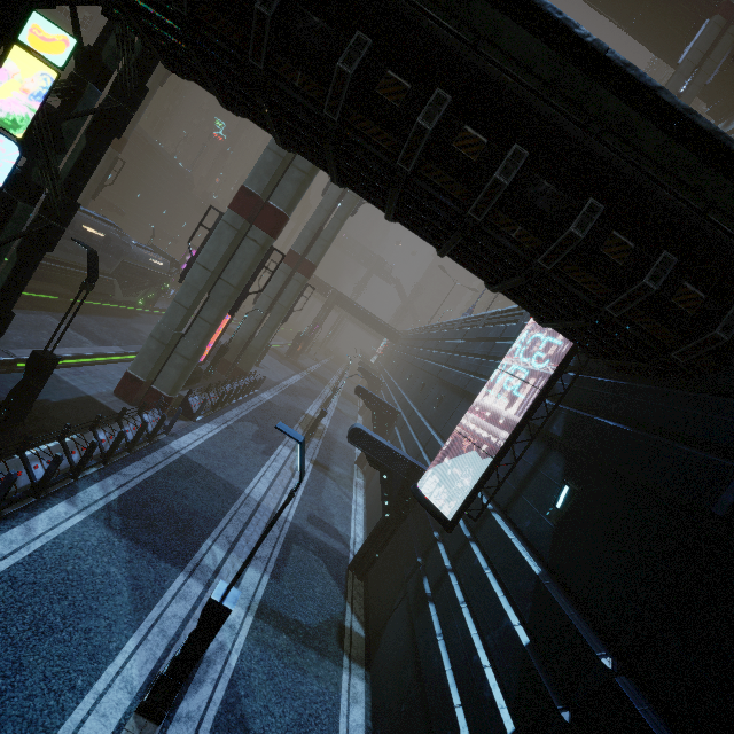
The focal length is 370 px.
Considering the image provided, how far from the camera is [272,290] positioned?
25.7 meters

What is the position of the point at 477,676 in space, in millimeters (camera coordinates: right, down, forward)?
(2010, 5612, 6664)

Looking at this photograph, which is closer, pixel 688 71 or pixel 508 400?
pixel 508 400

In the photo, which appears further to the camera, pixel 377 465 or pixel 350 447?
pixel 350 447

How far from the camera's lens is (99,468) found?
1112cm

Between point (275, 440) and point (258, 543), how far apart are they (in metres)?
15.4

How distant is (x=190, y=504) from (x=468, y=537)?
29.2 feet

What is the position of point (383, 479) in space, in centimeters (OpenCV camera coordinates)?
(63, 428, 1390)

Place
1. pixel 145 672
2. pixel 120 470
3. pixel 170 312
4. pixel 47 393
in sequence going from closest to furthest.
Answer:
pixel 145 672, pixel 120 470, pixel 47 393, pixel 170 312

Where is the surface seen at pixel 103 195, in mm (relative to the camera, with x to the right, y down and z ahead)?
(-30682, -19987, 42781)

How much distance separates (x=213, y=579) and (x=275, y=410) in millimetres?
16901

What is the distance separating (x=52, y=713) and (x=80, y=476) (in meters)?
6.05

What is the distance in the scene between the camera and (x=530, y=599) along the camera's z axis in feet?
21.7

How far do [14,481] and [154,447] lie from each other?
6054 millimetres

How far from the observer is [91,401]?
45.9ft

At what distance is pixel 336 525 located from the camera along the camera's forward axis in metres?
16.7

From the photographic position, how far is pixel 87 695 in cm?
630

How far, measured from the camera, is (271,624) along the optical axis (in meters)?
9.82

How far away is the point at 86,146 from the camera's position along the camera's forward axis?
26.3ft

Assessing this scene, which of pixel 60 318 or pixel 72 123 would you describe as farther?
pixel 60 318

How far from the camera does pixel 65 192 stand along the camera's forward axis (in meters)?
8.11

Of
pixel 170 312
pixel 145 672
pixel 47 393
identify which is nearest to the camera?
pixel 145 672

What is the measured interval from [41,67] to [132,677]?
34.5 ft
